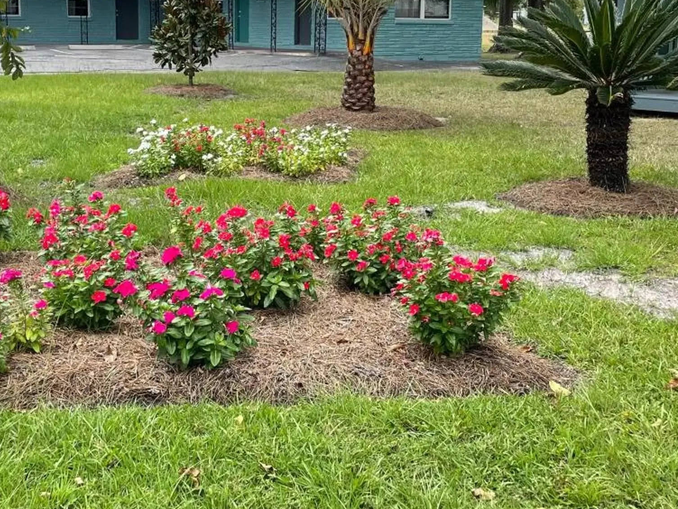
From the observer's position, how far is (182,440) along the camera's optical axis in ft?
9.89

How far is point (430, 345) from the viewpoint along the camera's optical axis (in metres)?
3.78

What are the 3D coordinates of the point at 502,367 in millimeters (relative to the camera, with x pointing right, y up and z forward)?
(660, -456, 3731)

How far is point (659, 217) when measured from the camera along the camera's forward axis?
6.66 meters

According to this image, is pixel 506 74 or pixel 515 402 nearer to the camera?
pixel 515 402

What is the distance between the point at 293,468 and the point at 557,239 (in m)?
3.51

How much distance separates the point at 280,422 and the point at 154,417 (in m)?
0.45

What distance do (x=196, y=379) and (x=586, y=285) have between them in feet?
8.24

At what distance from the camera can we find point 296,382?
353 centimetres

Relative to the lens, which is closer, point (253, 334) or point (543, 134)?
point (253, 334)

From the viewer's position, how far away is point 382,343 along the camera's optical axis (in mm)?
3897

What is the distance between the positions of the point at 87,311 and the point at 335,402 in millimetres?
1197

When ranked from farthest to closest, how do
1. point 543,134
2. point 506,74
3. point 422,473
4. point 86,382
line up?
point 543,134 > point 506,74 > point 86,382 > point 422,473

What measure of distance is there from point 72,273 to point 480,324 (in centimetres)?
176

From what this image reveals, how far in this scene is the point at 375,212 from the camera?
4970 mm

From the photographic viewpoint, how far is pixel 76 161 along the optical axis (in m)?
7.95

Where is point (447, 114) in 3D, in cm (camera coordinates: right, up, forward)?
(152, 200, 1269)

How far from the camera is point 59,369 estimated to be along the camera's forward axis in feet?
11.4

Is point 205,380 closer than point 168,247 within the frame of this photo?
Yes

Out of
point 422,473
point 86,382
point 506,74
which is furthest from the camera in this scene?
point 506,74

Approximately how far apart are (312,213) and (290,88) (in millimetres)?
10980

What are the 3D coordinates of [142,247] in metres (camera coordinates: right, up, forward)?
(-1.16, 0.04, 5.17)

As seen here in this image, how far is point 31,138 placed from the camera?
29.8 feet
